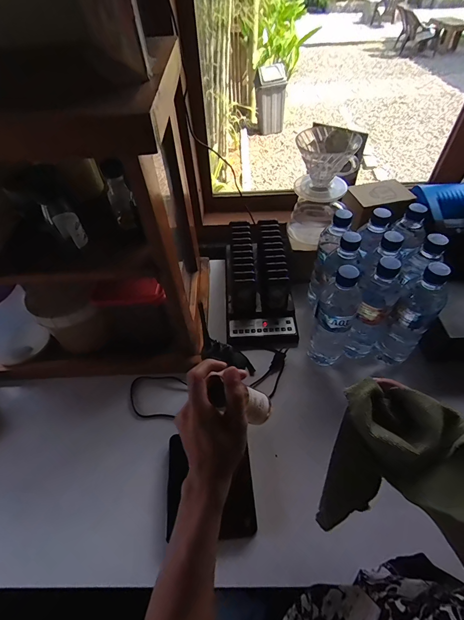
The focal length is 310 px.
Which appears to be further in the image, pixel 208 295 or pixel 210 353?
pixel 208 295

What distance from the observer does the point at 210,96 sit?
240.5 cm

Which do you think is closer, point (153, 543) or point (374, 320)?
point (153, 543)

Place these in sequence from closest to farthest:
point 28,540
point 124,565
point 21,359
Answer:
point 124,565, point 28,540, point 21,359

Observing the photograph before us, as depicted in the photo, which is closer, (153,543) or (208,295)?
(153,543)

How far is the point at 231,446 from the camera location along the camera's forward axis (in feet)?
1.03

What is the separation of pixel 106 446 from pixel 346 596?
405mm

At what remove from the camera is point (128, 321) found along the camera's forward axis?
0.57 m

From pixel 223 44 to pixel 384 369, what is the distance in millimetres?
2651

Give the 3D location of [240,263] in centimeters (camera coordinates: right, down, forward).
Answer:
(1.8, -9.7, 64.7)

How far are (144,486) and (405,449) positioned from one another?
375 millimetres

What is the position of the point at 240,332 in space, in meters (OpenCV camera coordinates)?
(0.017, 0.046, 0.643)

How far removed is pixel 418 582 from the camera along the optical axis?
0.36 meters

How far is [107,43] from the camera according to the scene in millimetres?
408

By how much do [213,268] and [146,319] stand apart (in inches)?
10.94

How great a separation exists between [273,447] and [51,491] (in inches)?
14.85

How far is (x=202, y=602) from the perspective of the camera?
0.918ft

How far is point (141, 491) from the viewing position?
47.1cm

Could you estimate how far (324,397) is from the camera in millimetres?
589

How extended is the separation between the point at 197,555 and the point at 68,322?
40.9 cm

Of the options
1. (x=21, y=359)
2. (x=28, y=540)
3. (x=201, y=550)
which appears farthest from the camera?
(x=21, y=359)

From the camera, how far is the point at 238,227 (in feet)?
2.35

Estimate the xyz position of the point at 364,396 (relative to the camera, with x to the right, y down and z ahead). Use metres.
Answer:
(0.147, 0.095, 0.341)
